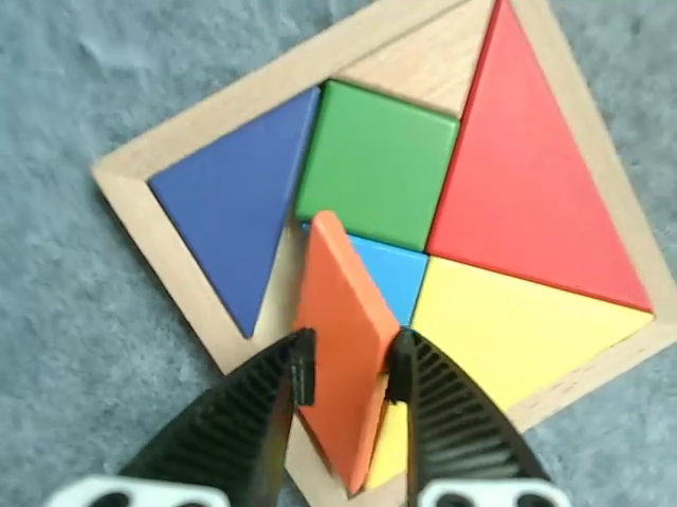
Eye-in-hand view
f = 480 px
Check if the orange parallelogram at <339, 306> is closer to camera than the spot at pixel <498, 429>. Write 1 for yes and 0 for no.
0
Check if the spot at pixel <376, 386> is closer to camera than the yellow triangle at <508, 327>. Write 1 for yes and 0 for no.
1
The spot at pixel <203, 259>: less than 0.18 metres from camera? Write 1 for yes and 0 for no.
1
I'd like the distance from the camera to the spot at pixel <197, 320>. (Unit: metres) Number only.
0.124
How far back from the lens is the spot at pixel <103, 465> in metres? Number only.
0.133
